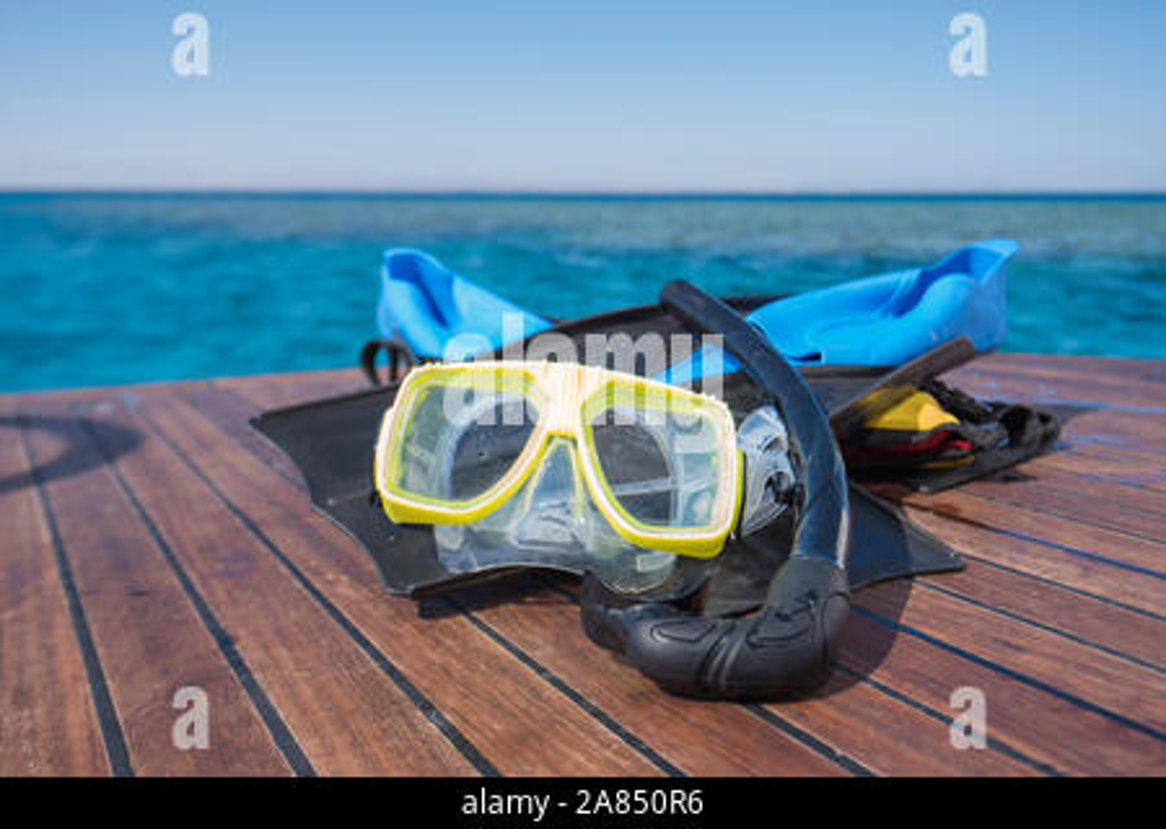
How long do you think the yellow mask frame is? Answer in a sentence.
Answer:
A ruler laid along the yellow mask frame would read about 6.5 inches.
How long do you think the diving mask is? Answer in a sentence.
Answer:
A ruler laid along the diving mask would read about 6.7 inches.
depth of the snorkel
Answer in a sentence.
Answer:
In camera coordinates, the snorkel has a depth of 16.7 inches.
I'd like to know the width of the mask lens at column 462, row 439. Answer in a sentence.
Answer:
The physical width of the mask lens at column 462, row 439 comes out to 3.1 inches.
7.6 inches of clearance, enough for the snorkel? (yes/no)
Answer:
Yes
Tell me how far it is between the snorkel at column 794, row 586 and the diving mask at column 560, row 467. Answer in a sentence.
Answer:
The distance of the snorkel at column 794, row 586 from the diving mask at column 560, row 467 is about 5.1 inches.
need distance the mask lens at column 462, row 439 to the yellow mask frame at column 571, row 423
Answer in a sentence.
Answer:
The distance from the mask lens at column 462, row 439 to the yellow mask frame at column 571, row 423 is 3.0 inches.
